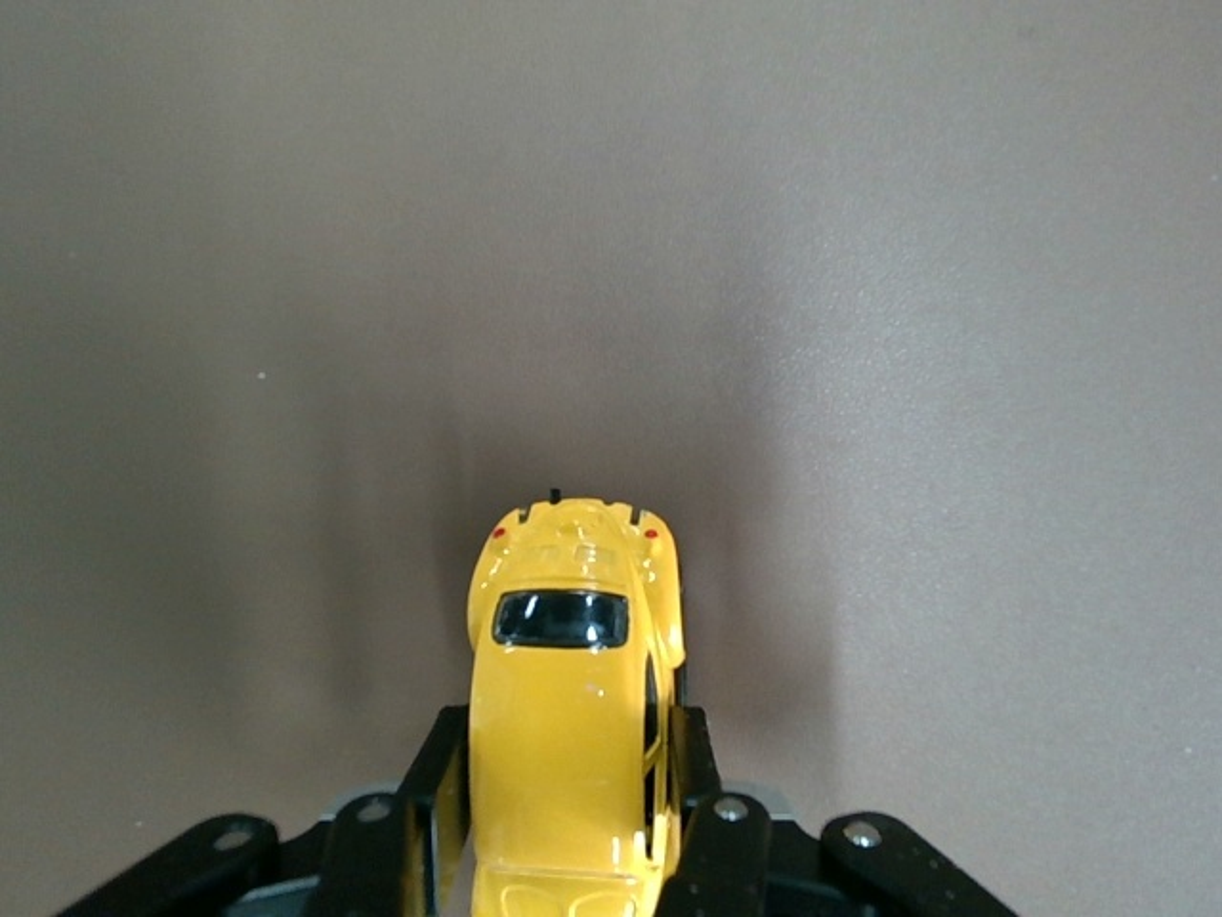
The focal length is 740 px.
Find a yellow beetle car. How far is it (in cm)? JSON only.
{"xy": [575, 619], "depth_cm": 13.7}
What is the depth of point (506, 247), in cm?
16.5
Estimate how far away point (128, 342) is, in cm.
17.6
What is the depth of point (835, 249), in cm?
15.7
